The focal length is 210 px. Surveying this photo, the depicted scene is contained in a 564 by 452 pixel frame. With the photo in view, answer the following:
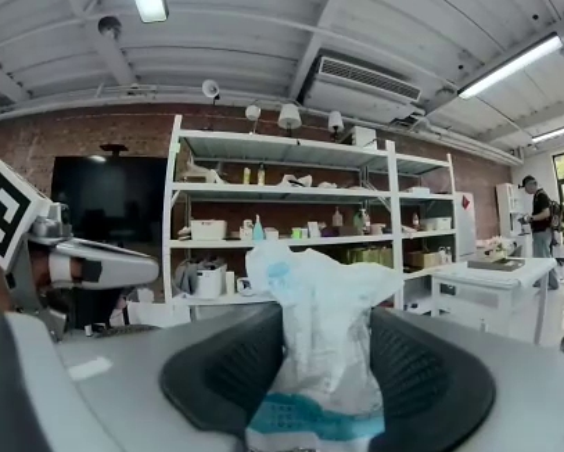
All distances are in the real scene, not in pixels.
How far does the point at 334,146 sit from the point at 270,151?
595mm

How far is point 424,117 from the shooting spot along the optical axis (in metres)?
2.189

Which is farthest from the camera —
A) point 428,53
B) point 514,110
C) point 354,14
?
point 514,110

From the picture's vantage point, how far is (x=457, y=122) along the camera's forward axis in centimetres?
251.8

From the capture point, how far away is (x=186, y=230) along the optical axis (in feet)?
5.131

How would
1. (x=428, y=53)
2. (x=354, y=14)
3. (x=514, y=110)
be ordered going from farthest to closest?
(x=514, y=110) > (x=428, y=53) > (x=354, y=14)

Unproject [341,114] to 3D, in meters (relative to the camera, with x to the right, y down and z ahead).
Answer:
(0.714, -1.419, 2.345)

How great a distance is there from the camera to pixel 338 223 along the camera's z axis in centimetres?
208.5

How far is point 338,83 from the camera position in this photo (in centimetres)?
181.7

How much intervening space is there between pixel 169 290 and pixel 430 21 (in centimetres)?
305.0

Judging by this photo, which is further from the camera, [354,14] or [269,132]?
[269,132]

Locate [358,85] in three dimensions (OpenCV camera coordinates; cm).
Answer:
(74.9, -148.7, 180.8)

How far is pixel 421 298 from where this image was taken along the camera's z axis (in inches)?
81.45

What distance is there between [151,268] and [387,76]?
2.441 m

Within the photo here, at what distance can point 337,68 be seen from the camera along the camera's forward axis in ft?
5.327

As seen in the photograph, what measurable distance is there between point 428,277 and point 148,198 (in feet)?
11.001

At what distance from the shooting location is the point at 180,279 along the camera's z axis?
1436 mm

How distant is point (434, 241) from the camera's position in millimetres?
2300

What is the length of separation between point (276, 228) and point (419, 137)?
2.583 meters

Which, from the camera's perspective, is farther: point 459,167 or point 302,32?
point 459,167

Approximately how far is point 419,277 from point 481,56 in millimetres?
2869

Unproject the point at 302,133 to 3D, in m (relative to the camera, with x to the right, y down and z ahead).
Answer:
(0.219, -1.090, 2.326)

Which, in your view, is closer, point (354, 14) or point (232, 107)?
point (354, 14)
